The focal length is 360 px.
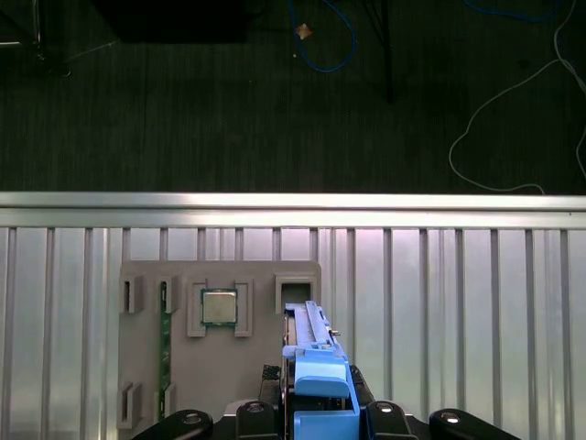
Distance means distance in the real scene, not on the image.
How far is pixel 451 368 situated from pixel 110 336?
36.2 cm

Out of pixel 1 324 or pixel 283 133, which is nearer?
pixel 1 324

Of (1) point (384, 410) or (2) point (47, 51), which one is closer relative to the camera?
(1) point (384, 410)

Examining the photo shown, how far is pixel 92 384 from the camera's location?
371mm

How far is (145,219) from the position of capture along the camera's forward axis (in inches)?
14.98

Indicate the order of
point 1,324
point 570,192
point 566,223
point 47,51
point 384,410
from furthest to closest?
1. point 570,192
2. point 47,51
3. point 566,223
4. point 1,324
5. point 384,410

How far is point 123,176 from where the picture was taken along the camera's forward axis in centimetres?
118.3

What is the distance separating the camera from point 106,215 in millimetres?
380

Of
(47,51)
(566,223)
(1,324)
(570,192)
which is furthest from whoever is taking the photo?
(570,192)

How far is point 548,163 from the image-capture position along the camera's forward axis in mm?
1243

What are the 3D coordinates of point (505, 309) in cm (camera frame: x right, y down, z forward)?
(23.1, 9.2, 39.0)

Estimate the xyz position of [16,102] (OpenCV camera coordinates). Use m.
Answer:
(-0.915, -0.403, 1.182)

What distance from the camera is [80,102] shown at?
1191mm

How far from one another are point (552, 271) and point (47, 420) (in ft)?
1.835

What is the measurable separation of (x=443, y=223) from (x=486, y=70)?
3.724ft

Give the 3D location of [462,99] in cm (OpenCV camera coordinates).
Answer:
(58.6, -43.0, 124.0)

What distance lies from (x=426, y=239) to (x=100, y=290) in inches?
13.79

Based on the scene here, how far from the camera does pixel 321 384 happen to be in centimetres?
11.2

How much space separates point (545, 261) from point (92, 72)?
135.5 centimetres

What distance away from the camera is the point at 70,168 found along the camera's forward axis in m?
1.179

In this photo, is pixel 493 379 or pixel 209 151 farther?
pixel 209 151

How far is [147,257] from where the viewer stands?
0.378 meters

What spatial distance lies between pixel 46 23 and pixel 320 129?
97.9 centimetres
